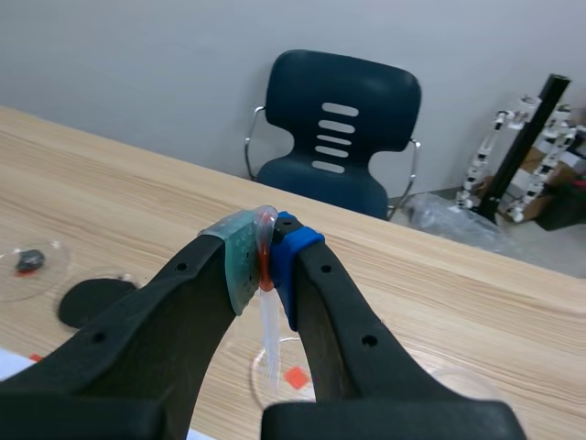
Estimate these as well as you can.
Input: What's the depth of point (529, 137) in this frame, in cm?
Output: 149.5 cm
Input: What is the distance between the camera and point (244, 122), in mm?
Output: 1234 mm
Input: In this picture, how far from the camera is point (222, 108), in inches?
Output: 46.3 in
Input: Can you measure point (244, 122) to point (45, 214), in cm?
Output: 82.0 cm
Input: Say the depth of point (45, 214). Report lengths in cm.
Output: 50.1 cm
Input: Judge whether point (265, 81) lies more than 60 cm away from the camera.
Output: Yes
